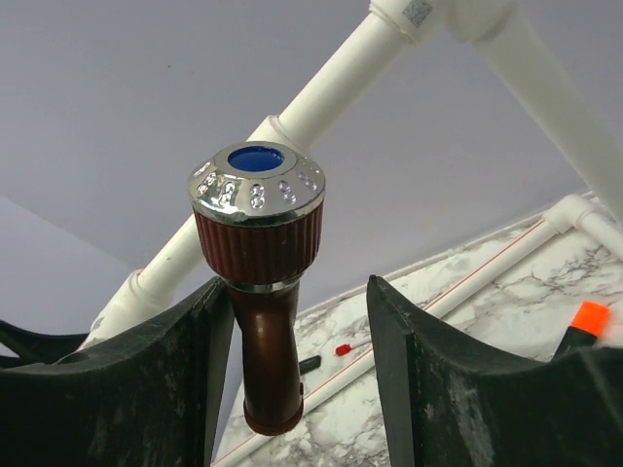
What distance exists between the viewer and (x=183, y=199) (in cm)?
66.8

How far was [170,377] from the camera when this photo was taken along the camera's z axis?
0.084 metres

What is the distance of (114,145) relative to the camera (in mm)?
606

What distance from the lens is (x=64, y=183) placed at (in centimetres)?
70.8

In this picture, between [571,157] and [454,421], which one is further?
[571,157]

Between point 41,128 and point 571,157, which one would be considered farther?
point 41,128

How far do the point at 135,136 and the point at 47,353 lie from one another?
13.66 inches

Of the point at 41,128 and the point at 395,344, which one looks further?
the point at 41,128

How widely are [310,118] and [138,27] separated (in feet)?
1.223

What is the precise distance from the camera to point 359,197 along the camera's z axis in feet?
1.999

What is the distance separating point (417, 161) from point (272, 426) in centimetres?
47.3

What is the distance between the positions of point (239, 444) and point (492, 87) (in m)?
0.760

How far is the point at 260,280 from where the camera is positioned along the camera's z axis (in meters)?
0.106

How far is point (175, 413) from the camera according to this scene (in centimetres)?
8.7

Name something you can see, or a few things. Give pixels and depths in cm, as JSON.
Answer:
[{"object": "brown faucet", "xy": [261, 321], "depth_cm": 11.6}]

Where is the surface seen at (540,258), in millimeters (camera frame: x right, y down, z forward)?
(293, 29, 490)

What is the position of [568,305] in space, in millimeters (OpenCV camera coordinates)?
(287, 78, 426)

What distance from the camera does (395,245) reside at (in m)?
0.667
